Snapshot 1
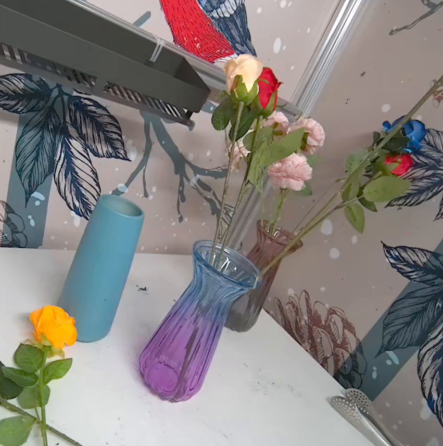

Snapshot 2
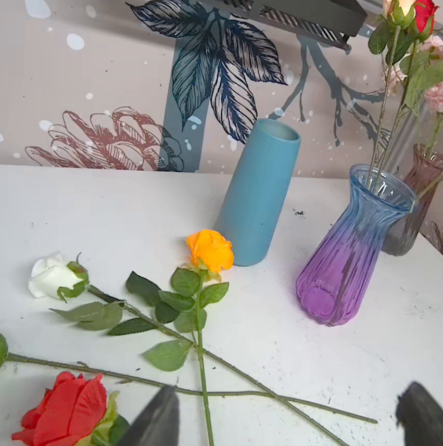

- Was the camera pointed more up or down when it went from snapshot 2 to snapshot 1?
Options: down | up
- up
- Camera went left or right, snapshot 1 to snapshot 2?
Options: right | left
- left
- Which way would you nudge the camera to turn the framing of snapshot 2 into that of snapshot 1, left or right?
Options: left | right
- right
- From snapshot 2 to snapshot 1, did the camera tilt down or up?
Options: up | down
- up
